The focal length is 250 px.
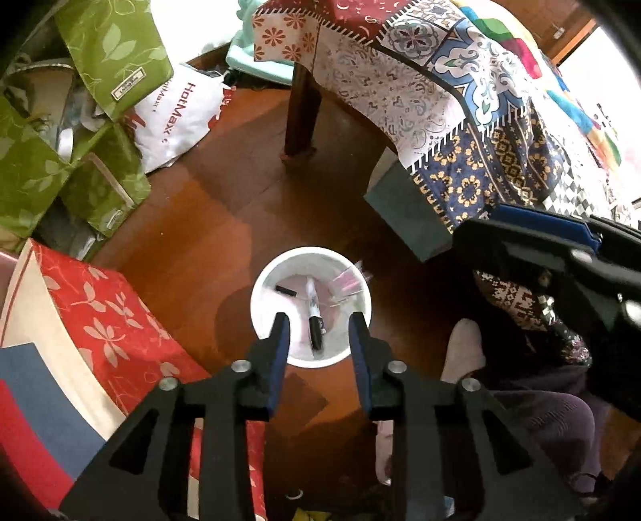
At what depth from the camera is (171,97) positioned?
41.6 cm

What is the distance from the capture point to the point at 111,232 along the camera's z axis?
471 millimetres

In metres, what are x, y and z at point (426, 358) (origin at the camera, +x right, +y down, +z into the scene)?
(0.281, 0.265, 0.572)

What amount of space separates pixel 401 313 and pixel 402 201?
0.273 meters

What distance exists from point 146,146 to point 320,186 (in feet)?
1.595

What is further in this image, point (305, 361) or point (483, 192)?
point (305, 361)

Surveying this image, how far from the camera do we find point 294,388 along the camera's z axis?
0.502 metres

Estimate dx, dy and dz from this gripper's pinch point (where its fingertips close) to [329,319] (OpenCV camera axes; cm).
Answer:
(1.8, 9.3, 37.7)

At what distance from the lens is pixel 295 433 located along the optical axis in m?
0.478

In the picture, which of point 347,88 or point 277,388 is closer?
point 277,388

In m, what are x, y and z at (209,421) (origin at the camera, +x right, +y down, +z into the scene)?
(-0.031, 0.046, 0.053)

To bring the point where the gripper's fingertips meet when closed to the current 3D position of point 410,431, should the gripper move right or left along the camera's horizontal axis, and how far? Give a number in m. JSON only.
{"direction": "right", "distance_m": 0.024}

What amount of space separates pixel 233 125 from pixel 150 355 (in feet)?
2.078

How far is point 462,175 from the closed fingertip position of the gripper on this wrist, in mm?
244

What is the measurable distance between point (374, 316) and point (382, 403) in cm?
52.8

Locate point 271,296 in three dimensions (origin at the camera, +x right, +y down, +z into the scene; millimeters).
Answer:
(-101, 76, 492)

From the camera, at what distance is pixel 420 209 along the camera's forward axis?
0.512 m

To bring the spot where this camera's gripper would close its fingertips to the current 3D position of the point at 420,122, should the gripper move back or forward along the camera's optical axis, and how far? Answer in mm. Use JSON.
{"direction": "forward", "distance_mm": 94}

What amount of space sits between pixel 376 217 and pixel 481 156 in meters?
0.404

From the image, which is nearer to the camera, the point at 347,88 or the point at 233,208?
the point at 347,88

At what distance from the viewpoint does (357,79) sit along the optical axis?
268 mm

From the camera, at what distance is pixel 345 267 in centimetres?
38.6

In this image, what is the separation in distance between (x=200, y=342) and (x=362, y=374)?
0.518 meters

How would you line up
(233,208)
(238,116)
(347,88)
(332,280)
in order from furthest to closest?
(238,116)
(233,208)
(332,280)
(347,88)

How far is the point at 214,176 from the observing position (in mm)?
575

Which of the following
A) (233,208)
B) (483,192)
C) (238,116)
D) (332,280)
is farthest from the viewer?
(238,116)

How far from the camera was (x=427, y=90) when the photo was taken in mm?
211
